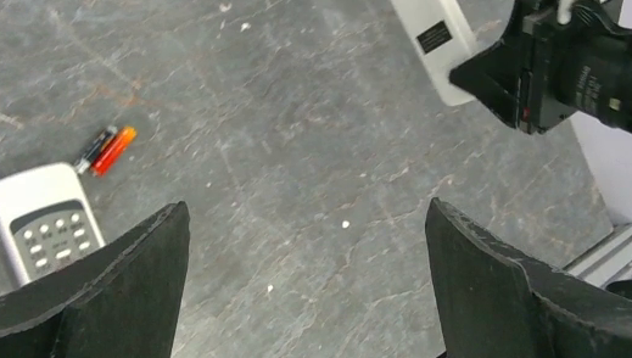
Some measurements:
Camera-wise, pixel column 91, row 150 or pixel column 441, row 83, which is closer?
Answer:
Pixel column 91, row 150
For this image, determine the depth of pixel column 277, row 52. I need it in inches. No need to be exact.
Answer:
About 19 inches
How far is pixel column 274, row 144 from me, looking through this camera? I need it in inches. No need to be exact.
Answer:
About 18 inches
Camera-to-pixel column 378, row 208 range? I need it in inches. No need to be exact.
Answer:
About 20 inches
